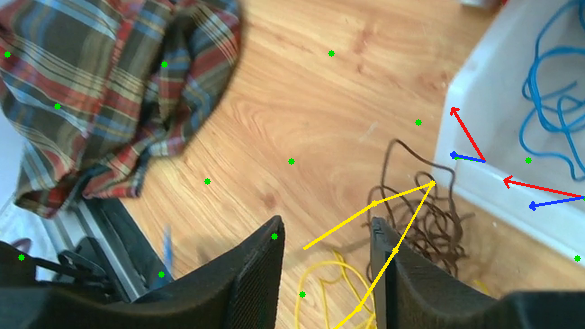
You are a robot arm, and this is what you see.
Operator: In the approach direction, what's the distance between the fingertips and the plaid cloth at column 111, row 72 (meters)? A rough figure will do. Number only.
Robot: 0.24
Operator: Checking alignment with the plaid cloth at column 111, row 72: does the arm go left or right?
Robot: left
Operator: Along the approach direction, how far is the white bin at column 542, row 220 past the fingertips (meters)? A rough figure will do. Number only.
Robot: 0.03
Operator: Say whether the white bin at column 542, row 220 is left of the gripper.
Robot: No
